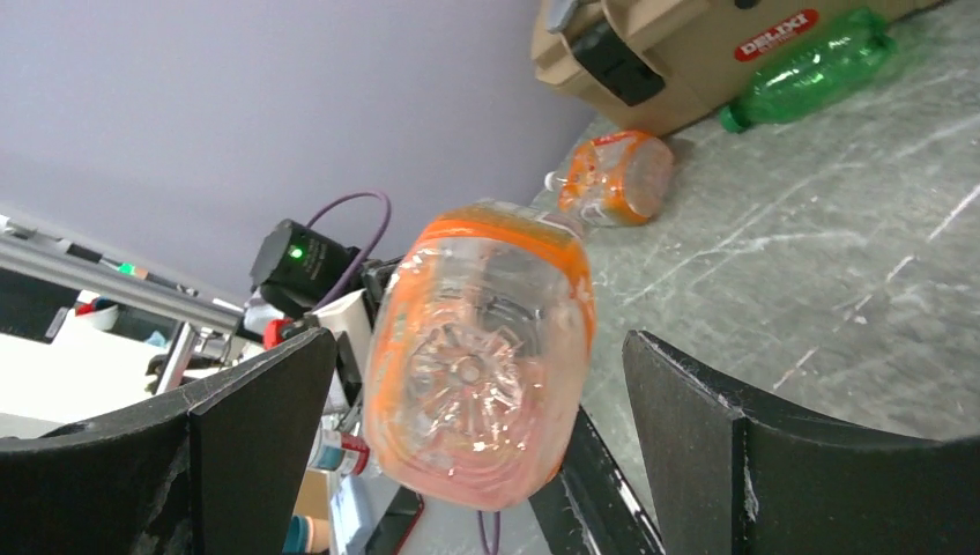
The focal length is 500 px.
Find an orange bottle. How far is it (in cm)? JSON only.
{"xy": [614, 187], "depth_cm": 60.0}
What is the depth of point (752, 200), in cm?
52.2
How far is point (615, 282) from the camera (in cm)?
62.7
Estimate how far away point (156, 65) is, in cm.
62.3
